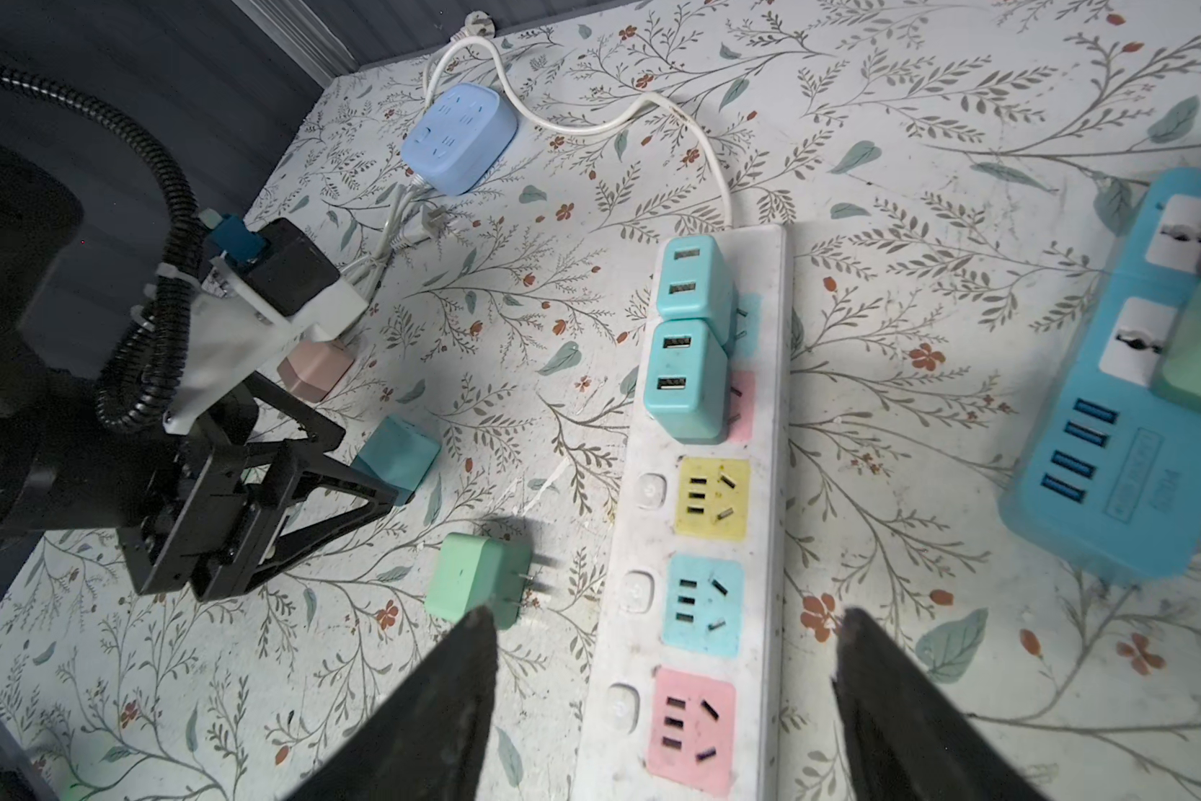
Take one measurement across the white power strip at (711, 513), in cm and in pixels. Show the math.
Physical size ≈ 7.9 cm
Opposite edges: (616, 511), (782, 516)
Apparent size = √((782 − 616)² + (516 − 511)²) = 166 px
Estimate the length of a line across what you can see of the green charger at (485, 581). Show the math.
Physical size ≈ 5.1 cm
Opposite edges: (432, 575), (525, 587)
Apparent size = √((525 − 432)² + (587 − 575)²) = 94 px
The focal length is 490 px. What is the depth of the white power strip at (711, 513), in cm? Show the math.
Distance from the camera = focal length × physical size ÷ apparent size = 490 × 7.9 ÷ 166 = 23.3 cm
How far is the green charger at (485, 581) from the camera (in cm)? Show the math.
Distance from the camera = focal length × physical size ÷ apparent size = 490 × 5.1 ÷ 94 = 26.6 cm
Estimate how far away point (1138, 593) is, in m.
0.18
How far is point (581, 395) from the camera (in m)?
0.31
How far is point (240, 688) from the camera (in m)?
0.32
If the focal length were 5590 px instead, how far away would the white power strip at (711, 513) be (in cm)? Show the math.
Distance from the camera = focal length × physical size ÷ apparent size = 5590 × 7.9 ÷ 166 = 266.0 cm
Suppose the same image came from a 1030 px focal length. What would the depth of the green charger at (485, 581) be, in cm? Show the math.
Distance from the camera = focal length × physical size ÷ apparent size = 1030 × 5.1 ÷ 94 = 55.9 cm
